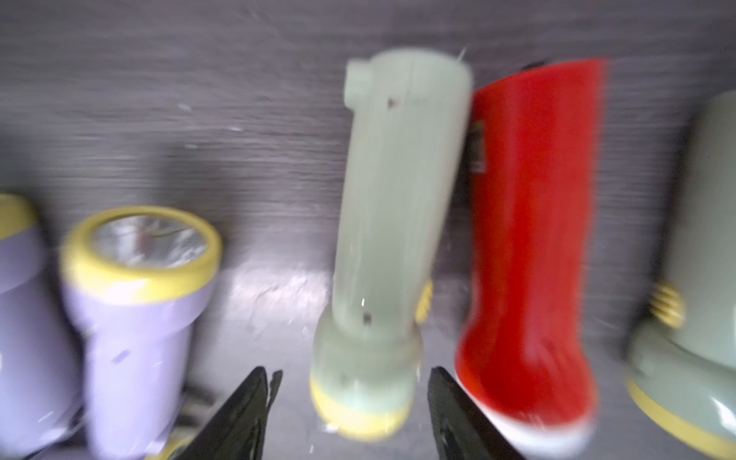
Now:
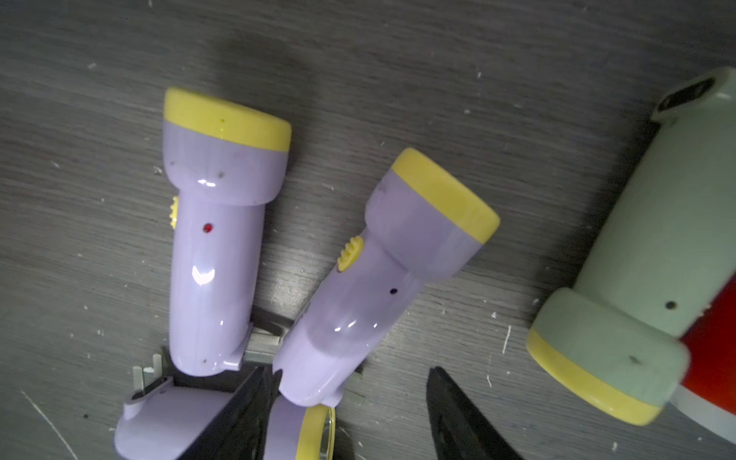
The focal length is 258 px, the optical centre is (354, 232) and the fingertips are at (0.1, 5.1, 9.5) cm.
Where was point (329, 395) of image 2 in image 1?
[152, 443]
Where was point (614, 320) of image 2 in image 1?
[332, 339]
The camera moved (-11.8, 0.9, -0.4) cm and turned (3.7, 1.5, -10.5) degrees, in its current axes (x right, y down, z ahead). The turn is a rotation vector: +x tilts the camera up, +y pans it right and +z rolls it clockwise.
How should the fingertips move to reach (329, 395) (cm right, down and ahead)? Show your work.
Match in image 1: (152, 443)
Lens distortion: small
Corrected for the turn = (152, 443) rotated by (-3.7, -1.5, 10.5) degrees = (90, 433)
Disparity in x = 90 - 329 = -239 px
Pixels from centre = 90 - 354 = -264 px
Depth = (focal length * move right - pixels from centre * move ahead) / disparity = (258 * (-11.8) - (-264) * (-0.4)) / (-239) = (-3044.4 - 105.6) / (-239) = -3150 / (-239) = 13.2 cm
Right of the camera: about -1.3 cm
Down from the camera: about 7.8 cm
From the fingertips = (right, down, depth) - fingertips = (-1.3, 7.8, 13.2) - (0.1, 5.1, 9.5) = (-1.4, 2.7, 3.7) cm
Would closing now pinch that exact spot? no
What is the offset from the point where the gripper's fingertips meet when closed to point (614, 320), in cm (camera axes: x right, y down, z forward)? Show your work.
Match in image 1: (332, 339)
Lens distortion: small
Corrected for the turn = (332, 339) rotated by (-3.7, -1.5, 10.5) degrees = (303, 353)
Disparity in x = 303 - 614 = -311 px
Pixels from centre = 303 - 354 = -51 px
Depth = (focal length * move right - pixels from centre * move ahead) / disparity = (258 * (-11.8) - (-51) * (-0.4)) / (-311) = (-3044.4 - 20.4) / (-311) = -3064.8 / (-311) = 9.9 cm
Right of the camera: about 10.1 cm
Down from the camera: about 3.2 cm
From the fingertips = (right, down, depth) - fingertips = (10.1, 3.2, 9.9) - (0.1, 5.1, 9.5) = (10.0, -1.9, 0.4) cm
Would closing now pinch that exact spot? no
